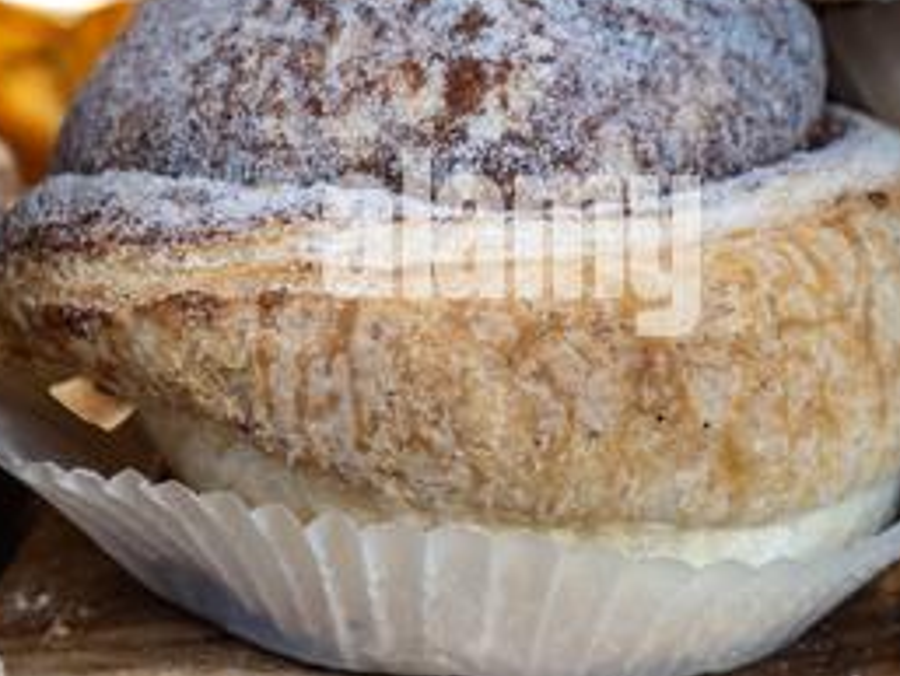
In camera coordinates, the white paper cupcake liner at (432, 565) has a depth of 283mm.
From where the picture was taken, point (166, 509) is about 293mm away.
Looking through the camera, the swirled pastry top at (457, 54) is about 287mm away.
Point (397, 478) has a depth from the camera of 281mm.
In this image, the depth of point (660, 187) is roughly 287mm.
